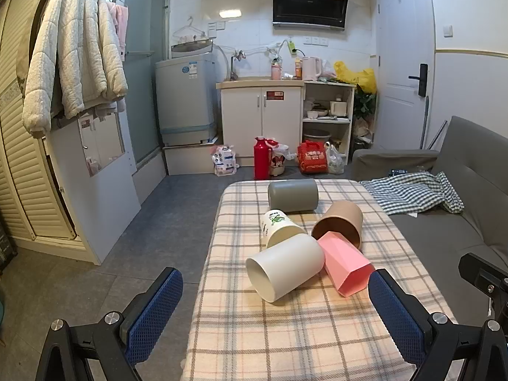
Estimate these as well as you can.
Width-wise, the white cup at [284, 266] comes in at 3 in.
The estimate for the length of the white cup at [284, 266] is 5 in.
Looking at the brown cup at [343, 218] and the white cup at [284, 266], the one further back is the brown cup.
